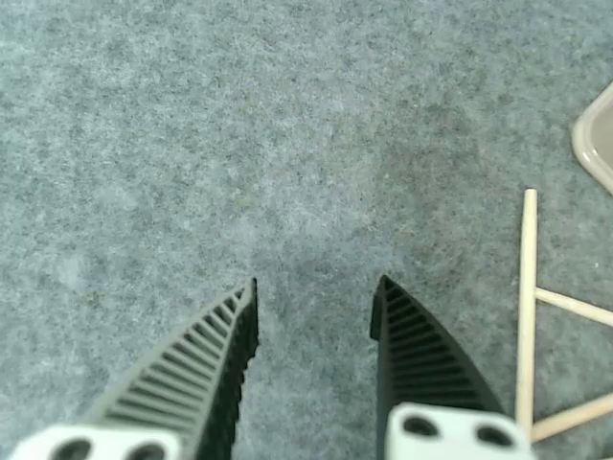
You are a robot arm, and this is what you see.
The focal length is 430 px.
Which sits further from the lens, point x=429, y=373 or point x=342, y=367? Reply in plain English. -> Point x=342, y=367, I'd say.
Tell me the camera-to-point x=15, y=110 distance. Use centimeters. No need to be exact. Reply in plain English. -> 16 cm.
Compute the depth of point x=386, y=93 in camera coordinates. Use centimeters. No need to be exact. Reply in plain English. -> It's about 17 cm away.
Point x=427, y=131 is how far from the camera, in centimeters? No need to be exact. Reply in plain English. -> Estimated at 17 cm.
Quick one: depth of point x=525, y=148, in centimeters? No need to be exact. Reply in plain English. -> Estimated at 17 cm.
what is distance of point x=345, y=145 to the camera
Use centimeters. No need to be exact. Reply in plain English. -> Depth: 17 cm.
